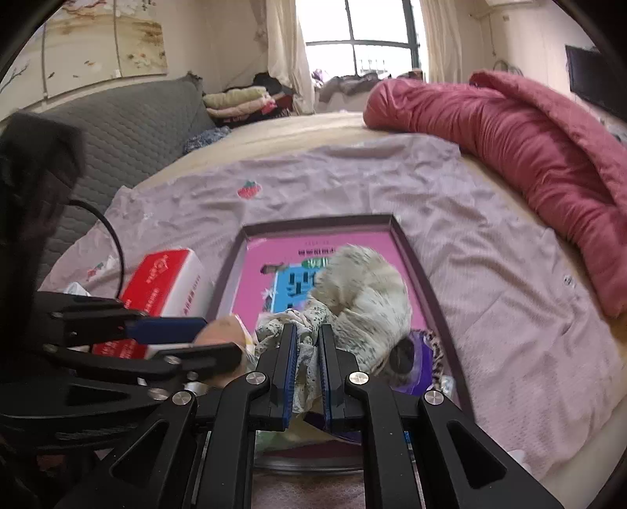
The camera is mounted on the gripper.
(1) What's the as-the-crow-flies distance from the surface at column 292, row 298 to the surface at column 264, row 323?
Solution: 0.145 metres
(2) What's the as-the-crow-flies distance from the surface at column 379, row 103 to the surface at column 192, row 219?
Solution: 0.907 metres
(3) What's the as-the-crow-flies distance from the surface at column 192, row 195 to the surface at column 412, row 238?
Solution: 0.539 metres
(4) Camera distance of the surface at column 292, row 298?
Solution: 0.272 metres
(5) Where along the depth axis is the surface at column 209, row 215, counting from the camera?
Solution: 0.468 metres
